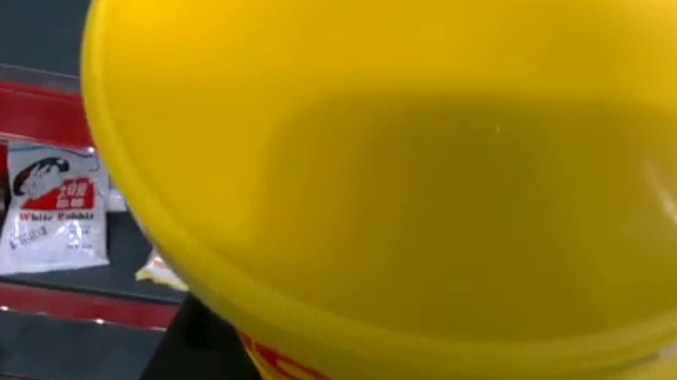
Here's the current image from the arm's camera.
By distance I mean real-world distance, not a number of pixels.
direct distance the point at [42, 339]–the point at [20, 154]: 47.3 cm
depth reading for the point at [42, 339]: 102.2 cm
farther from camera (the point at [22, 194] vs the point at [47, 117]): the point at [22, 194]
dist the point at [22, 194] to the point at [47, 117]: 42.0 cm
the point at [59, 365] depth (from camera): 100.6 cm
